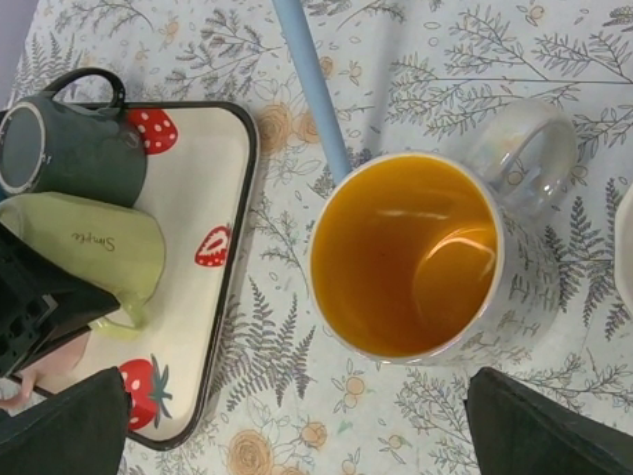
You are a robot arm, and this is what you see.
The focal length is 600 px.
**Question:** Sorting the green mug located at (101, 239) and the dark grey mug located at (68, 149) by pixel row counted from the top, largest first, which ends up first in the list: the green mug located at (101, 239) or the dark grey mug located at (68, 149)? Answer in JSON.
**Answer:** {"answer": "the green mug"}

**Question:** Would a small move of the gripper to the camera's right take it farther from the dark grey mug located at (68, 149)? Answer in JSON.
**Answer:** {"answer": "yes"}

**Question:** Suppose the green mug located at (101, 239) and a cup placed at the exact middle of the image trade positions. Which way does the cup travel, right or left? Answer in JSON.
**Answer:** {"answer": "left"}

**Question:** If the camera were level and pointing due south, would the dark grey mug located at (68, 149) be toward the west or east? Answer in JSON.
**Answer:** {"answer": "east"}

